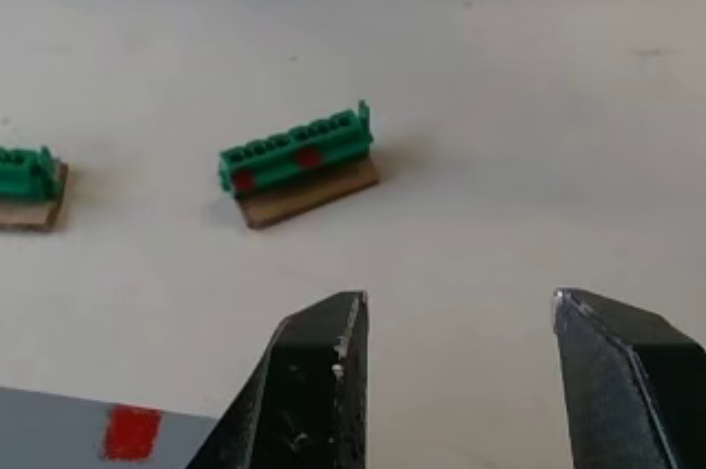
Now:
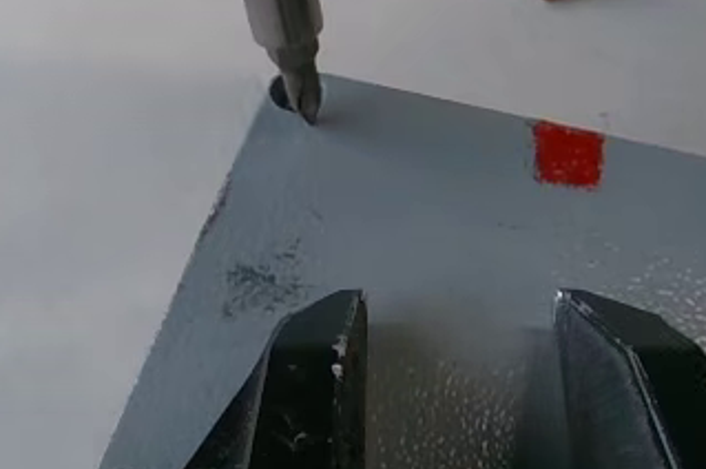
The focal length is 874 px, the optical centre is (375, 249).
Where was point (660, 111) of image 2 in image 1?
hidden
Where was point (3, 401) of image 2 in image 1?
out of view
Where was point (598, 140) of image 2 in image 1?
[157, 417]
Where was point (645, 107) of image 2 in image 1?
hidden
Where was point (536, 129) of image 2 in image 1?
[111, 412]
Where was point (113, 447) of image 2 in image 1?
out of view
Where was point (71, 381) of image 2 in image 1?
out of view
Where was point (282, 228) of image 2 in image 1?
out of view
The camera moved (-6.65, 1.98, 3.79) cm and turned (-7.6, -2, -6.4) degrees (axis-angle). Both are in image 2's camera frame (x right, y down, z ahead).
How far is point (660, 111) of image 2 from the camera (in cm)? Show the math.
In image 1: hidden, so can't triangulate
Depth ≈ 19.9 cm
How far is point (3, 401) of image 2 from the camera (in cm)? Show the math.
In image 1: out of view, so can't triangulate
Depth ≈ 15.3 cm
